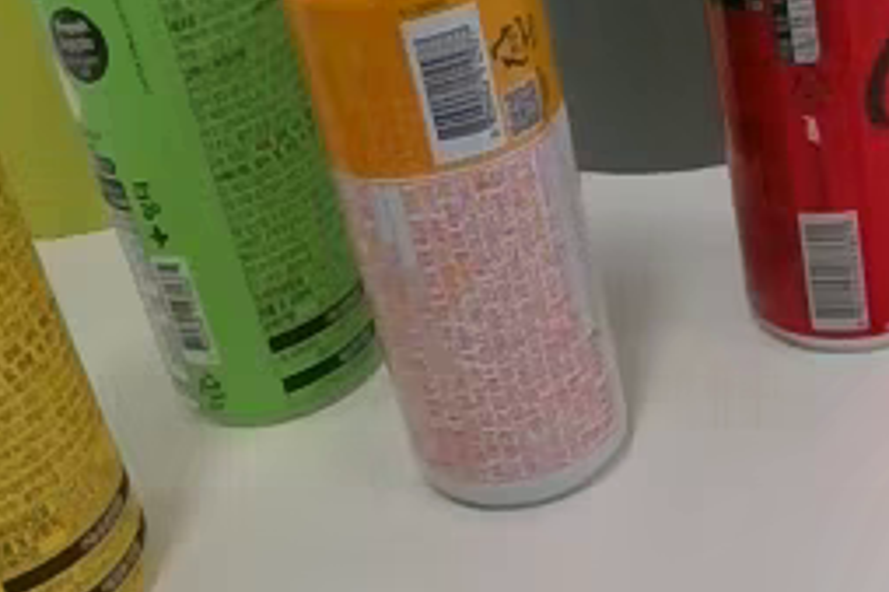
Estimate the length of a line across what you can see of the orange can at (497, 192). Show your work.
True size ≈ 5.0 cm
Edges: (349, 224), (579, 176)
Size in pixels = √((579 - 349)² + (224 - 176)²) = 235 px
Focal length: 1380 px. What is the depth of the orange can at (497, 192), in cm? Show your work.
Distance from the camera = focal length · true size / size in pixels = 1380 · 5.0 / 235 = 29.4 cm
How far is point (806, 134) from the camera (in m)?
0.310
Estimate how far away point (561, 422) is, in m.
0.307
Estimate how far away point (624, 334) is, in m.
0.371
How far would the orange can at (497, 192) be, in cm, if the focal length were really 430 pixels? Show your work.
Distance from the camera = focal length · true size / size in pixels = 430 · 5.0 / 235 = 9.1 cm
